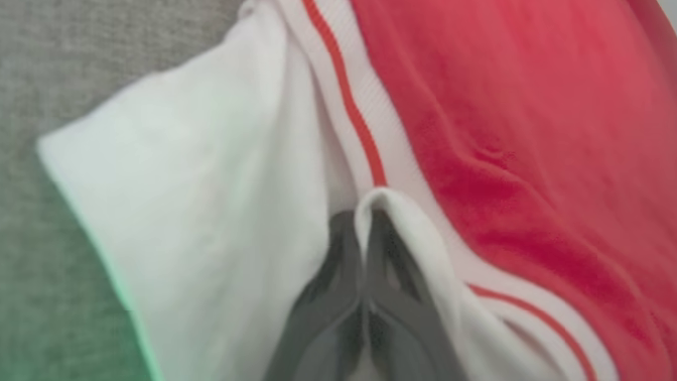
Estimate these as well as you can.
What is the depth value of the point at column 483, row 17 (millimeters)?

It's about 121 millimeters away.

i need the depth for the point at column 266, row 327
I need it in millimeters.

I'd say 78 millimeters.

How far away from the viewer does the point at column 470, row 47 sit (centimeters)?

11.2 centimeters or so.

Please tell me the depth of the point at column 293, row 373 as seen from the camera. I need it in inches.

Roughly 2.6 inches.

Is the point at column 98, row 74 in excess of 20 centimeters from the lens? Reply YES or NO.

NO.

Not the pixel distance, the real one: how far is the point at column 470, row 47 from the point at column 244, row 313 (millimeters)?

Just about 77 millimeters.

